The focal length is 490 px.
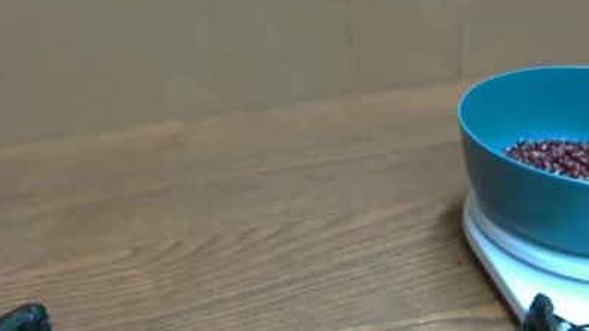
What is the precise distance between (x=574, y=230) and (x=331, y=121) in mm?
332

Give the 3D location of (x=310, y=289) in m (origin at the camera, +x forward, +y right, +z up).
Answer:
(0.337, 0.011, -0.086)

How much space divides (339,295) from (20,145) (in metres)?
0.462

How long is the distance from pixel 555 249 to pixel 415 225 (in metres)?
0.115

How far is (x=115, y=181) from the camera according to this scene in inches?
19.31

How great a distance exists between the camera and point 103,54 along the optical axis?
1.847 feet

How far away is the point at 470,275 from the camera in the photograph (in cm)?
33.5

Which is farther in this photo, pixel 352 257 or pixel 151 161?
pixel 151 161

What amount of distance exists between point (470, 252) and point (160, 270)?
231mm

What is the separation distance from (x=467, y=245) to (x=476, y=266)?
22 millimetres

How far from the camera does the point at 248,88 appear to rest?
0.609 m

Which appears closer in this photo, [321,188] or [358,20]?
[321,188]

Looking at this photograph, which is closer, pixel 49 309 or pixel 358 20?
pixel 49 309

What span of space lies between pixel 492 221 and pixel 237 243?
0.190 metres

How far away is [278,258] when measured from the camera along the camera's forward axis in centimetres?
36.8

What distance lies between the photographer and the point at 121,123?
605 mm

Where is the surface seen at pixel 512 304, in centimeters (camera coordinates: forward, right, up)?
(29.5, 13.2, -8.5)

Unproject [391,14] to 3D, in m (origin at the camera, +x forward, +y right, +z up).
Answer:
(0.591, 0.118, 0.185)

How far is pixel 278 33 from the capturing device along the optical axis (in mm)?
581

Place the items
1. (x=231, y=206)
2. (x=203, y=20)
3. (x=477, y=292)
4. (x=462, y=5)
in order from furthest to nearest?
(x=462, y=5), (x=203, y=20), (x=231, y=206), (x=477, y=292)

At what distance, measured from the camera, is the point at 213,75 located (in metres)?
0.594

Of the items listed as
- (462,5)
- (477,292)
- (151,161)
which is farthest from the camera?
(462,5)

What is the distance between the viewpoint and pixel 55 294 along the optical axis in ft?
1.164
